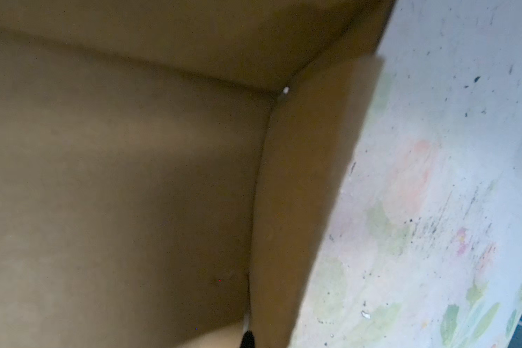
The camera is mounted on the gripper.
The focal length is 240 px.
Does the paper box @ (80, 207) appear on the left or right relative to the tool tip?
left
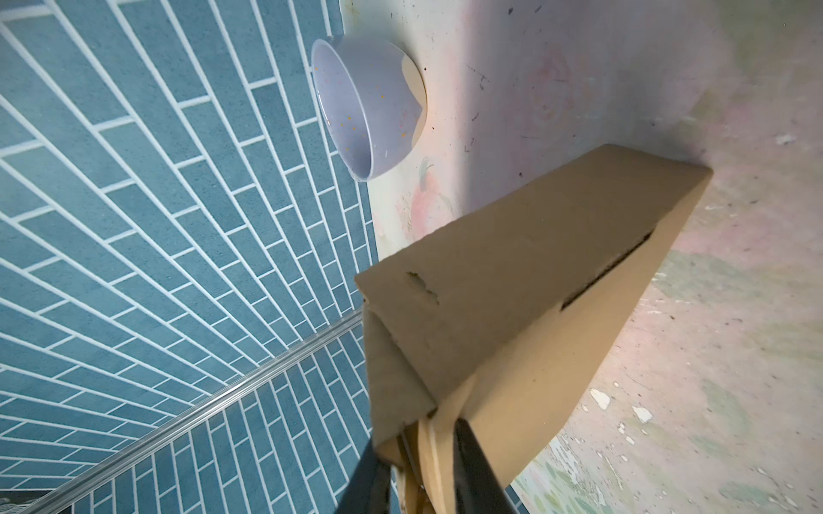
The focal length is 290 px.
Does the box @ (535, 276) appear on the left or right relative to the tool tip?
right
